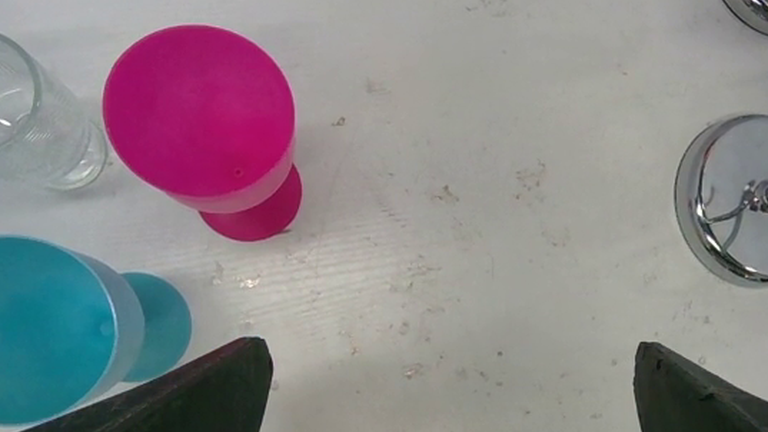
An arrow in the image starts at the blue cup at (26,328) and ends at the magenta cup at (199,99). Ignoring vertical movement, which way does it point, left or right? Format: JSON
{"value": "right"}
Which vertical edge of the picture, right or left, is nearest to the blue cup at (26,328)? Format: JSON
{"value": "left"}
